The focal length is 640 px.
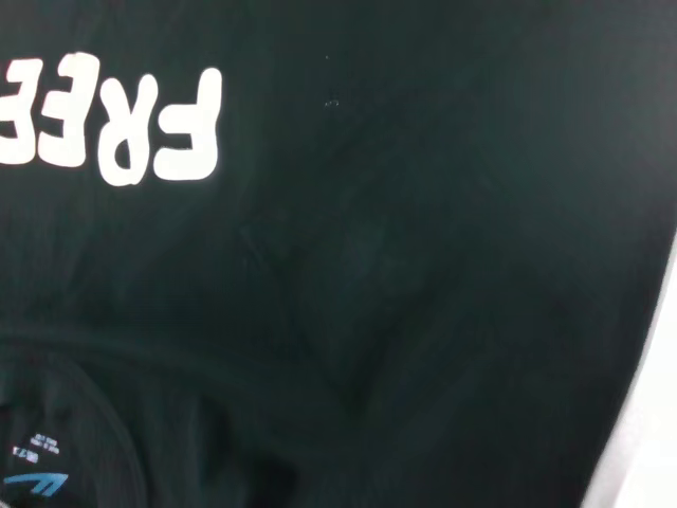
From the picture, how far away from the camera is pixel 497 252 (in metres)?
0.206

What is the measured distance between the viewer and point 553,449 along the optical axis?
0.194 m

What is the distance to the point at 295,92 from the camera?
0.248 m

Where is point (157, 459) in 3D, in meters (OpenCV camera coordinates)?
(-0.077, 0.083, 0.265)

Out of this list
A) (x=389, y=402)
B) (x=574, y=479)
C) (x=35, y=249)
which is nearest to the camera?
(x=574, y=479)

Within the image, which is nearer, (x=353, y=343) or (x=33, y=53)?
(x=353, y=343)

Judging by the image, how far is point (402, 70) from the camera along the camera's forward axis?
0.744 ft

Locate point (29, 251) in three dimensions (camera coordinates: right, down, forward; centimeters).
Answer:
(-15.3, -0.2, 31.4)

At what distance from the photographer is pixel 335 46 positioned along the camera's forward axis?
0.241 meters

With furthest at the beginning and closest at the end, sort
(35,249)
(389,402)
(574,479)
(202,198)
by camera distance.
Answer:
(35,249) → (202,198) → (389,402) → (574,479)

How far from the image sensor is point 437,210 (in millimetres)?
217

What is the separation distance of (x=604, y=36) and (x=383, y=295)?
0.107m

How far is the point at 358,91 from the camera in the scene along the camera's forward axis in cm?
23.5

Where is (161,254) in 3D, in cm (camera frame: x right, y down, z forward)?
(-7.8, -0.1, 27.4)

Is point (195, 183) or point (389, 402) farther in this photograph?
point (195, 183)

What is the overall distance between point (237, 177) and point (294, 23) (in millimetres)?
64

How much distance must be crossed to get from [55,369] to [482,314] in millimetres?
201

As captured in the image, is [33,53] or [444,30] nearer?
[444,30]

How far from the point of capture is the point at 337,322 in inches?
9.11

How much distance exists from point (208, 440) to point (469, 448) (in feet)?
0.345

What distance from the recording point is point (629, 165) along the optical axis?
18.9 centimetres

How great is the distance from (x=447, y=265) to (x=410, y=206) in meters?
0.024

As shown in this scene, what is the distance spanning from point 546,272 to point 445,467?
7.1 centimetres
